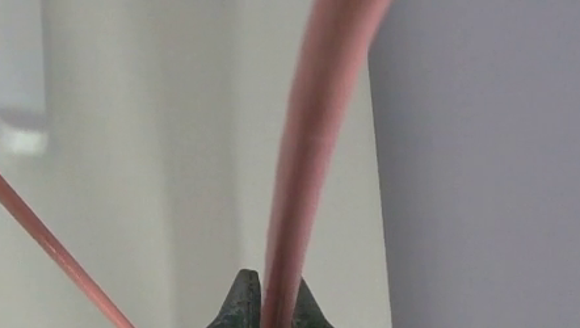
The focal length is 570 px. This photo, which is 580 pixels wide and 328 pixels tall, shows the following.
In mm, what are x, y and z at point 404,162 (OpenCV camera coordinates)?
(133, -1, 664)

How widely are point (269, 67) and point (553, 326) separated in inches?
14.65

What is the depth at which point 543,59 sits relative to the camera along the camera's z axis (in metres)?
0.57

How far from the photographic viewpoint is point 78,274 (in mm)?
353

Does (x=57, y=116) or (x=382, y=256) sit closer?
(x=57, y=116)

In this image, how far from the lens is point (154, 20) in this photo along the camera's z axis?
43.4 cm

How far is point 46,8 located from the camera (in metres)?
0.37

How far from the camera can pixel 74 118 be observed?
372 millimetres

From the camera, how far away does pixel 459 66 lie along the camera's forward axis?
2.063ft

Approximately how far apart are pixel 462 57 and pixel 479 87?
0.04m

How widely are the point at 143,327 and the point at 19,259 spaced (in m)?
0.10

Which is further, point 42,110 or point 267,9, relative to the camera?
point 267,9

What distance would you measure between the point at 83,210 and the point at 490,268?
1.382ft

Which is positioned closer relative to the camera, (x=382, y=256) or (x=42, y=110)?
(x=42, y=110)

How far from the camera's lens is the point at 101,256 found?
370mm

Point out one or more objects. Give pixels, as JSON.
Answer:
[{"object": "wire", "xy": [309, 139]}]

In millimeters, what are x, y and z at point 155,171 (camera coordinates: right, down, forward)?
(-98, 6, 412)

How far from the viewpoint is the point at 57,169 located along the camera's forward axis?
35.7 cm
